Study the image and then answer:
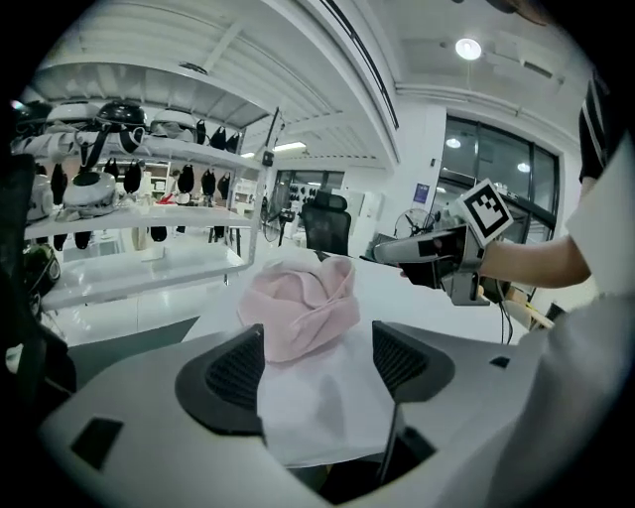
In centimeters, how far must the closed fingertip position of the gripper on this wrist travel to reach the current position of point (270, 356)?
10.7

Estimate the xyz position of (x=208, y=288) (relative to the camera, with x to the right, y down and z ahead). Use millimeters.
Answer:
(-1215, 396, 1422)

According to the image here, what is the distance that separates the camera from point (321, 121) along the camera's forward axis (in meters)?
2.050

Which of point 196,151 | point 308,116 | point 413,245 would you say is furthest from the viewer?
point 308,116

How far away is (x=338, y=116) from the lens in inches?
73.19

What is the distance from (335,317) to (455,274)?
0.543 feet

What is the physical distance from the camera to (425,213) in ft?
9.271

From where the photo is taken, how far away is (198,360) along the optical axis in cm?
4.1

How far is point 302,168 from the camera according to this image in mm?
4524

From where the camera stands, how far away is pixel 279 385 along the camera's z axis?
13.4 cm

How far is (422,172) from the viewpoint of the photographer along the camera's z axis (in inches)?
109.63

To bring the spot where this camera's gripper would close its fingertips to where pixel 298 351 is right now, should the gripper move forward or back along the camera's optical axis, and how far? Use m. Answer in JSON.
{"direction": "forward", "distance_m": 0.050}

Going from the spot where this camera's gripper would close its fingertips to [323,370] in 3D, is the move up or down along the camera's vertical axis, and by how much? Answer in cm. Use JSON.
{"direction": "down", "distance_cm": 10.1}

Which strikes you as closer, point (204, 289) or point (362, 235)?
point (204, 289)

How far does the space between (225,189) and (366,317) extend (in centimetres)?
158.7

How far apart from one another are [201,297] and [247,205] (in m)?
4.728

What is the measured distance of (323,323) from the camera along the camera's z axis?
172 mm

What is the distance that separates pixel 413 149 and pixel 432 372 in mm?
4344

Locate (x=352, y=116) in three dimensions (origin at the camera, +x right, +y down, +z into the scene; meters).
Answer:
(0.471, -1.864, 1.594)

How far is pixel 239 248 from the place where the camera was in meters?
2.154

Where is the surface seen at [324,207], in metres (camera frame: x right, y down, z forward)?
(0.059, -0.396, 1.284)

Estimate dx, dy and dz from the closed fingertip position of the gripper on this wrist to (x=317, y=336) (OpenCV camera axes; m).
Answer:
(-0.008, 0.050, 0.060)

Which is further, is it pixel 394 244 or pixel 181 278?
pixel 181 278

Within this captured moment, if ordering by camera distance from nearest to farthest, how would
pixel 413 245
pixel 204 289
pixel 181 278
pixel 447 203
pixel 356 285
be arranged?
1. pixel 413 245
2. pixel 356 285
3. pixel 181 278
4. pixel 204 289
5. pixel 447 203

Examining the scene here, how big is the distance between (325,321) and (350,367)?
0.272 feet

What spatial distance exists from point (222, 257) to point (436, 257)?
1367 mm

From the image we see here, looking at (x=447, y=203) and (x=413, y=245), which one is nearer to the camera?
(x=413, y=245)
